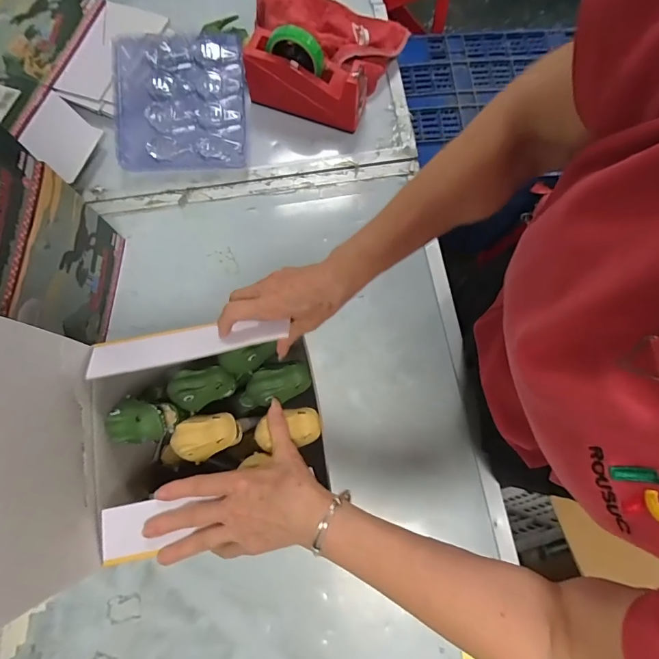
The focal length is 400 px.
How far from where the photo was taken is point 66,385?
1.215ft

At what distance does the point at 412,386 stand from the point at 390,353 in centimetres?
6.1

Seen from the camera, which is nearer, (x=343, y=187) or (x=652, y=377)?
(x=652, y=377)

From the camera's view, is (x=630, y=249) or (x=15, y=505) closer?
(x=630, y=249)

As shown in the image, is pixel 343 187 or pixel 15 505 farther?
pixel 343 187

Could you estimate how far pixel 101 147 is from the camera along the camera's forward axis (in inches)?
27.55

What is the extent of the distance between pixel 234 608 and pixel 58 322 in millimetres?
442

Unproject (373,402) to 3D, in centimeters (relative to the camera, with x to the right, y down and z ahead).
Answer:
(6.6, 11.0, 60.0)

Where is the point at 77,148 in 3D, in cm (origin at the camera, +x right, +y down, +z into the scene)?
(-42.4, -30.5, 67.3)

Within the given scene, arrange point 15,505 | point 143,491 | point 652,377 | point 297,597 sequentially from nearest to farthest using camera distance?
1. point 652,377
2. point 15,505
3. point 143,491
4. point 297,597

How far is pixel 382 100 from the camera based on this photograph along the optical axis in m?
0.73

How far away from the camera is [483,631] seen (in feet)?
0.89

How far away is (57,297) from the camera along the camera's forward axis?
506mm

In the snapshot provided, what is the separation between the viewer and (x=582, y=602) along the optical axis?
261 millimetres

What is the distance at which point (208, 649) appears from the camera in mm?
525

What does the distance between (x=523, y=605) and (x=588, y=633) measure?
3.7 centimetres

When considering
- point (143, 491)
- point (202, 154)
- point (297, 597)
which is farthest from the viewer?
point (202, 154)

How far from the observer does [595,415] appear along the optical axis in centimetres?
22.7

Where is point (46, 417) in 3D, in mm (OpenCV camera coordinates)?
(-241, 75, 342)

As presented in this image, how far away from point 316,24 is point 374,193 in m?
0.35

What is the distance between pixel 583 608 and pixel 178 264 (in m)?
0.64

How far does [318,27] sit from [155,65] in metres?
0.30

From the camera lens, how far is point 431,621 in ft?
0.97
